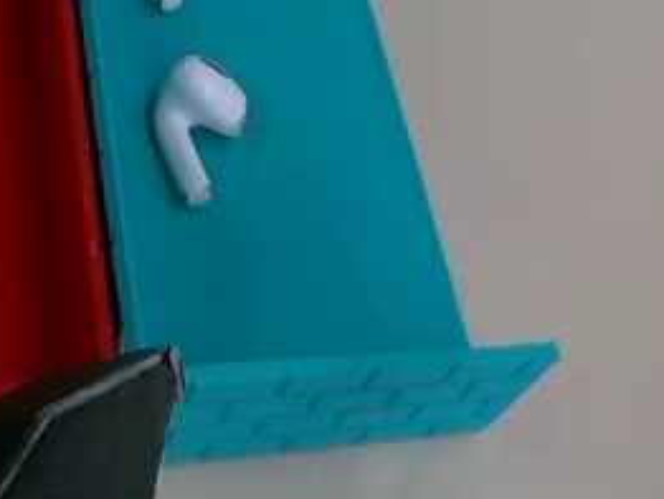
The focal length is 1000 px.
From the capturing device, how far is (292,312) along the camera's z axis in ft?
0.665

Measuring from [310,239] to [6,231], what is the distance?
5.9 cm

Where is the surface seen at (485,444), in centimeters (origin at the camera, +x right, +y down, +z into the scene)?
(3.2, 4.1, 20.2)

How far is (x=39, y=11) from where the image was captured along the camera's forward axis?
0.211 metres

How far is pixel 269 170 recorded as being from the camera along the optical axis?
8.71 inches

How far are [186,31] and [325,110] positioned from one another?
3.6 centimetres

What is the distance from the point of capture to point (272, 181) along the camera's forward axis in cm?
22.0

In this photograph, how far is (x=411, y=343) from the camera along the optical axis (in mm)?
207

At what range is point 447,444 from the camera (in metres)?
0.200

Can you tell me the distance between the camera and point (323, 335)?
0.202 meters

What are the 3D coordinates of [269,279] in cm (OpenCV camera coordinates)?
(-1.2, 0.6, 20.5)

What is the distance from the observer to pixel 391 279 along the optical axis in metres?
0.215

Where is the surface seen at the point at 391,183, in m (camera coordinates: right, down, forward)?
(0.014, -0.015, 0.230)

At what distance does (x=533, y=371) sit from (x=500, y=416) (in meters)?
0.021

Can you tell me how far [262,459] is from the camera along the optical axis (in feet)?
0.612
